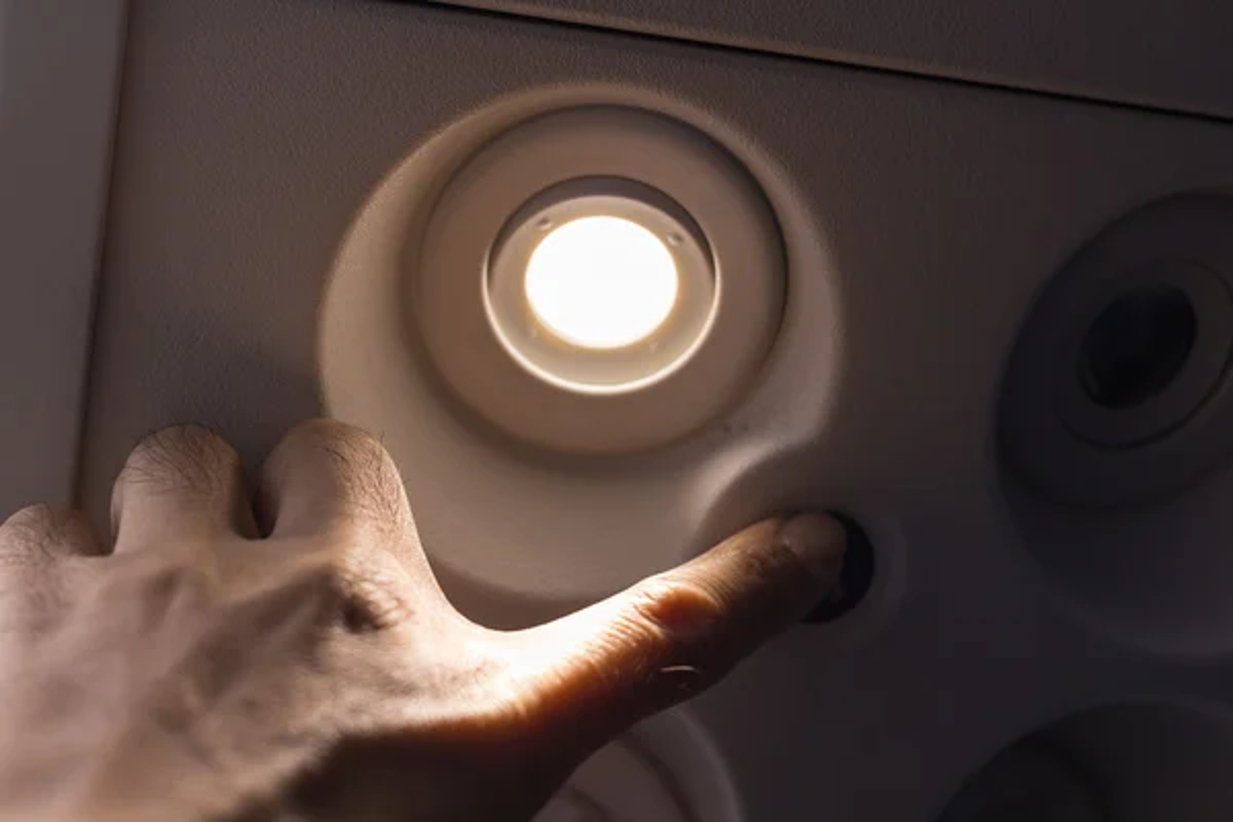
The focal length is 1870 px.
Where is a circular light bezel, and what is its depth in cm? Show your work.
Position in the image: (584, 358)
Opposite edges: (483, 290), (718, 286)
Size in the image = √((718 − 483)² + (290 − 286)²) = 235 px
True size ≈ 4.4 cm
Distance = focal length × true size / size in the image = 1870 × 4.4 / 235 = 35.0 cm
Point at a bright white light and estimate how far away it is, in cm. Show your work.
Position in the image: (601, 282)
Opposite edges: (527, 280), (677, 284)
Size in the image = √((677 − 527)² + (284 − 280)²) = 150 px
True size ≈ 2.8 cm
Distance = focal length × true size / size in the image = 1870 × 2.8 / 150 = 34.9 cm
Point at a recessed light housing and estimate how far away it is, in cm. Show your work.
Position in the image: (599, 280)
Opposite edges: (414, 305), (779, 259)
Size in the image = √((779 − 414)² + (305 − 259)²) = 368 px
True size ≈ 6.9 cm
Distance = focal length × true size / size in the image = 1870 × 6.9 / 368 = 35.1 cm
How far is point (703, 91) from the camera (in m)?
0.315
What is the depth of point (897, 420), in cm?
33.3
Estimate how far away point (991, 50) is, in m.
0.316
